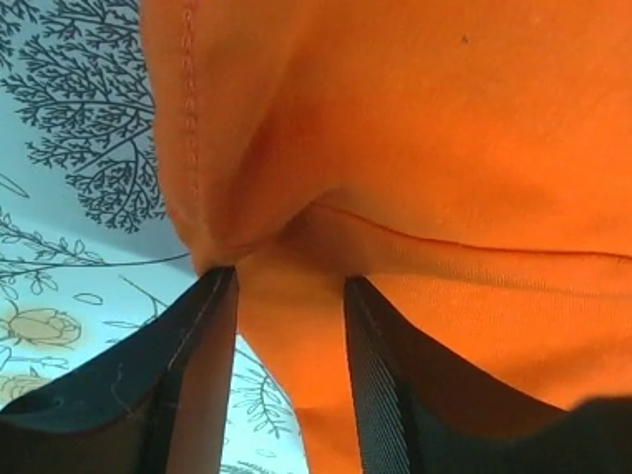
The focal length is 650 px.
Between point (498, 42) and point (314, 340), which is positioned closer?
point (498, 42)

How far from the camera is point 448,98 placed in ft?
0.37

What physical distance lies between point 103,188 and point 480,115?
0.246 feet

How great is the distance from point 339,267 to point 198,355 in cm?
5.7

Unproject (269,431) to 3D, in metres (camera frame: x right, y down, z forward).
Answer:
(-0.015, 0.061, 0.207)

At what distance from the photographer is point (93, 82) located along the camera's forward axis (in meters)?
0.11

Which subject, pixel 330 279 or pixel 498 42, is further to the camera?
pixel 330 279

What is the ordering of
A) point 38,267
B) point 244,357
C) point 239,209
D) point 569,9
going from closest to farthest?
1. point 569,9
2. point 239,209
3. point 38,267
4. point 244,357

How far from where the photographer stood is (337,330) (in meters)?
0.16

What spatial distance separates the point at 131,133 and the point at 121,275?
44mm

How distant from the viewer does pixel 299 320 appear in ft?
0.52

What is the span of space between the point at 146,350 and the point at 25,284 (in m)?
0.08

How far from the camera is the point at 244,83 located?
110 millimetres

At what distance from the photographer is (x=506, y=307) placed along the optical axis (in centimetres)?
15.2

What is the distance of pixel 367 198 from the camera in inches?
5.09

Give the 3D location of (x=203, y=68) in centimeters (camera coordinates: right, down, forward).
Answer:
(-1.9, -2.8, 10.7)

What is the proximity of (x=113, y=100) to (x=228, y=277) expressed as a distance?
43mm

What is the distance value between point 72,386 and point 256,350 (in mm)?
93

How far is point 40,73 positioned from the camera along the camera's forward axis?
11.0 cm

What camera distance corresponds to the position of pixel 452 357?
0.09 metres

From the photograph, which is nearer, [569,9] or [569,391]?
[569,9]

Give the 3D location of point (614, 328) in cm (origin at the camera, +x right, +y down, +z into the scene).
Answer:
(7.1, 2.2, 15.9)

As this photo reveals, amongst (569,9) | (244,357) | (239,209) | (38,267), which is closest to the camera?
(569,9)
